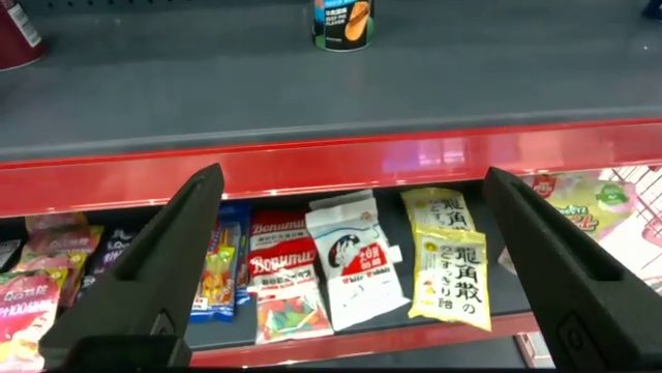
- point 153,146 depth estimate: 24.6 centimeters.
- point 332,231 camera depth: 62.3 centimeters.
- sensor-to-point 306,40 distance: 37.0 centimeters.
- distance between point 306,40 and point 332,231: 34.8 centimeters.
- d(point 622,331, point 594,310): 0.7 centimeters.
